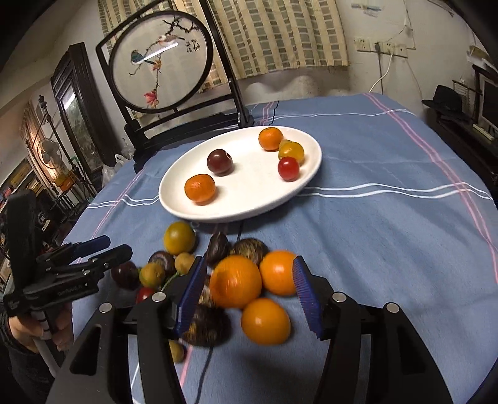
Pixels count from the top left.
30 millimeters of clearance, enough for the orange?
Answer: no
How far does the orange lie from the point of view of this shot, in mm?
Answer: 129 millimeters
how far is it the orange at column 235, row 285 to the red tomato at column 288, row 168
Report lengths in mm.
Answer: 168 millimeters
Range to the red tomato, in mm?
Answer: 242 millimeters
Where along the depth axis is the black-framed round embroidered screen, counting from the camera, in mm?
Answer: 333 millimeters
